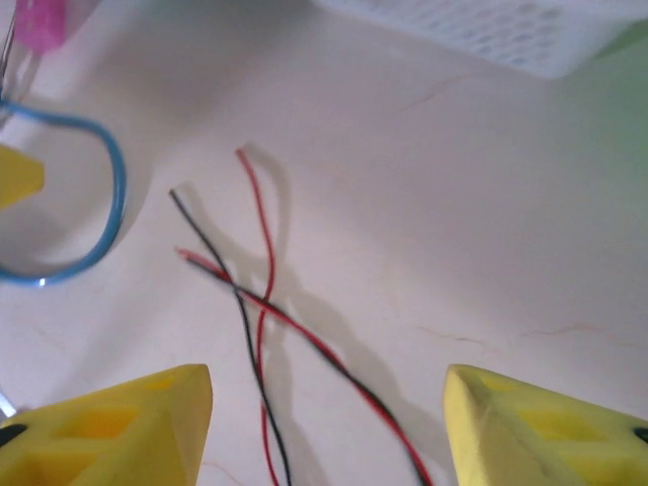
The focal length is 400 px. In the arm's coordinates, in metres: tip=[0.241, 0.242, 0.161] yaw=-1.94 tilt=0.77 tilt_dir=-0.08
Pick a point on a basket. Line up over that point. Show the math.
Basket: at (543, 37)
Where the gripper would land: (392, 364)
Error right in the picture ≈ 0.088 m
Error up in the picture ≈ 0.162 m
Picture right, in the arm's axes = (cos(yaw), sin(yaw)) = (cos(-1.94), sin(-1.94)) = (-0.361, -0.933)
Picture up, in the arm's axes = (-sin(yaw), cos(yaw)) = (0.933, -0.361)
Move = error right × picture right + error up × picture up = 0.088 × (-0.361, -0.933) + 0.162 × (0.933, -0.361) = (0.119, -0.141) m
New position = tip + move = (0.241, 0.242) + (0.119, -0.141) = (0.360, 0.101) m
Distance to move = √(0.119² + (-0.141)²) = 0.185 m
Lined up before the move (within 0.02 m)? 0.185 ≥ 0.02, so no
